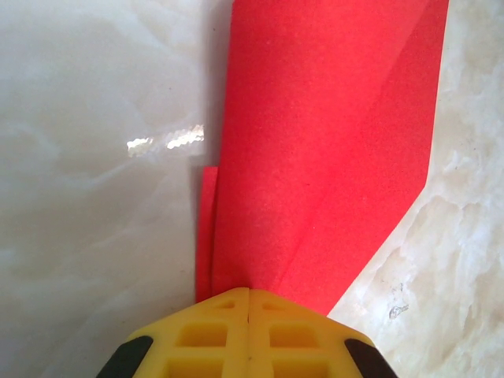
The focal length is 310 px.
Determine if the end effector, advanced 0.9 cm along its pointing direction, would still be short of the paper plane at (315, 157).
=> yes
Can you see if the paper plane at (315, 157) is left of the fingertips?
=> no
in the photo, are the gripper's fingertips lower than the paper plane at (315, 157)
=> yes
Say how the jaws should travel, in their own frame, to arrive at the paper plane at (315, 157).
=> right 2.0 cm / up 4.0 cm / forward 1.9 cm
